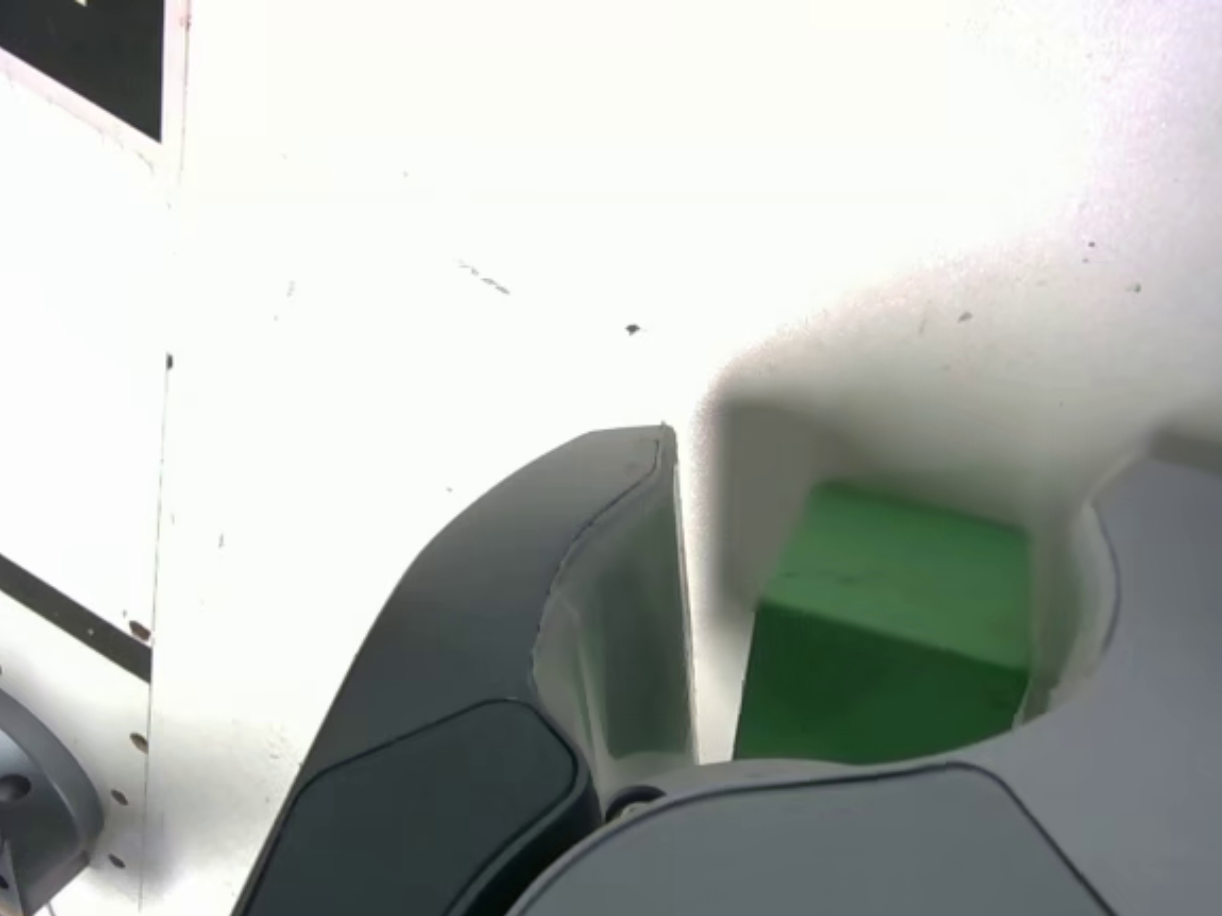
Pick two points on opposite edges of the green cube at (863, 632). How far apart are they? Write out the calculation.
Actual size: about 3.8 cm
Edge pixels: (756, 615), (1029, 660)
Size in the image = sqrt((1029 - 756)^2 + (660 - 615)^2) = 277 px
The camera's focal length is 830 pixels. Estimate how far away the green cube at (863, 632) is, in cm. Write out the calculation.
Depth = focal length * actual size / size in the image = 830 * 3.8 / 277 = 11.4 cm
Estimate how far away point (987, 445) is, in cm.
14.2
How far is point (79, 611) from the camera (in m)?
0.27
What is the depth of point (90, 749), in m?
0.32
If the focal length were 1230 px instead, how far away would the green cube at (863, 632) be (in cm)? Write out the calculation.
Depth = focal length * actual size / size in the image = 1230 * 3.8 / 277 = 16.9 cm
